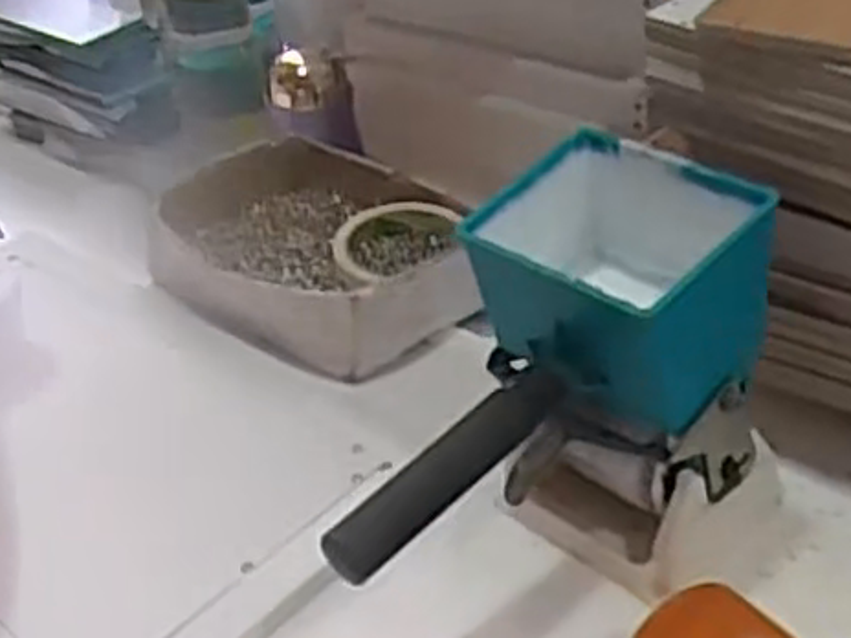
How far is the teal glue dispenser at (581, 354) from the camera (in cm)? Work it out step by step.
Endpoints: (338, 573), (775, 194)
True size ≈ 25.9 cm
Size in pixels = √((775 − 338)² + (573 − 194)²) = 578 px
Focal length ≈ 1200 px
Depth = focal length × true size / size in pixels = 1200 × 25.9 / 578 = 53.8 cm
